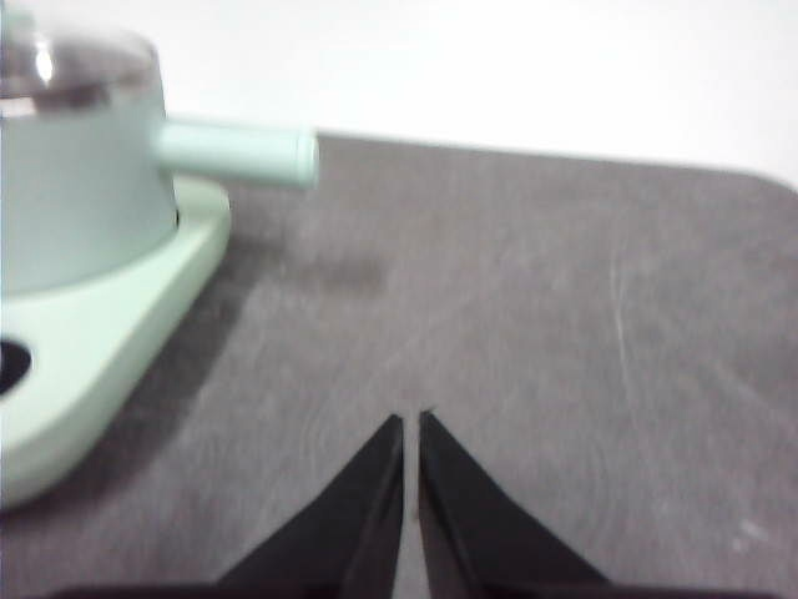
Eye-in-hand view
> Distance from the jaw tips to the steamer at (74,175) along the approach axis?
Still 15 cm.
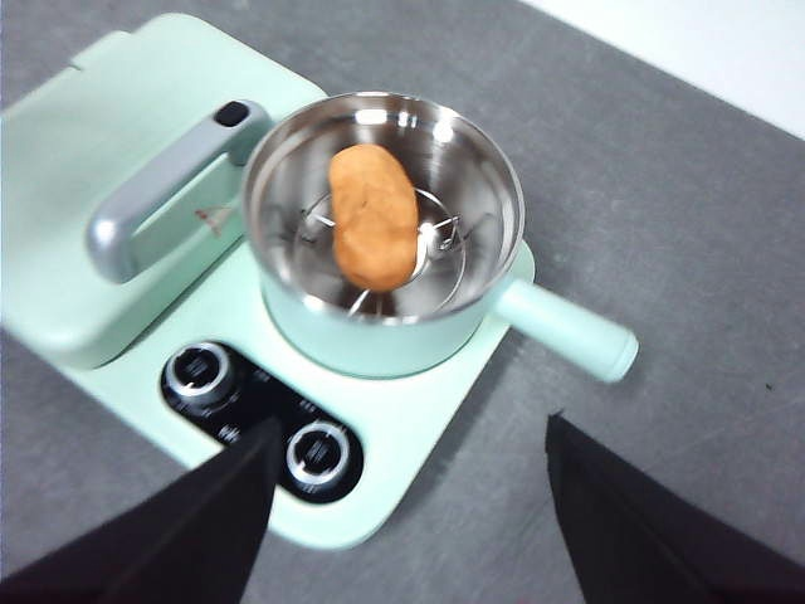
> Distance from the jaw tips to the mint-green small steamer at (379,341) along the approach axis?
Still 17 cm.
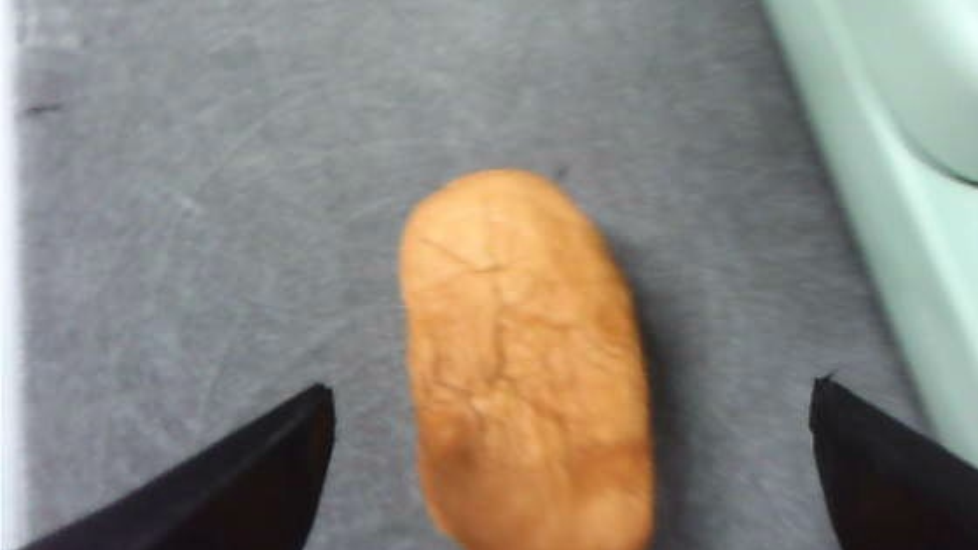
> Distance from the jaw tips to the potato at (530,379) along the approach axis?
Still 3 cm.
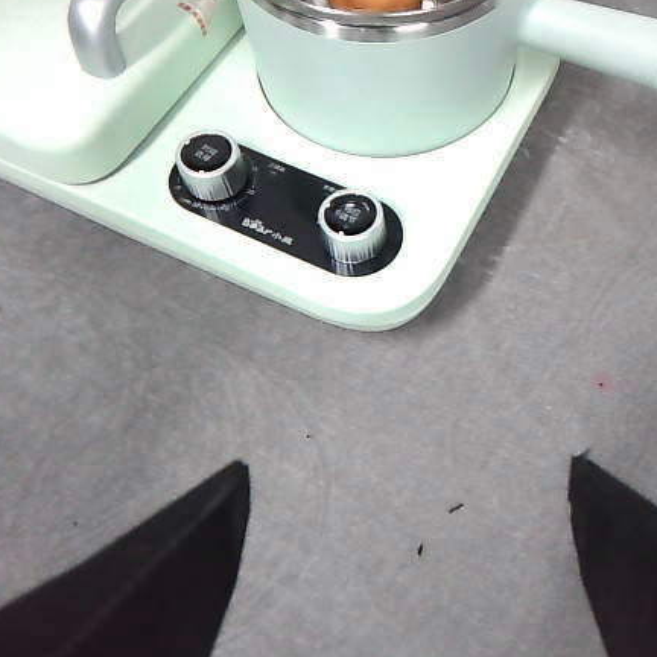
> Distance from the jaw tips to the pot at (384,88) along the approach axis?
Still 25 cm.
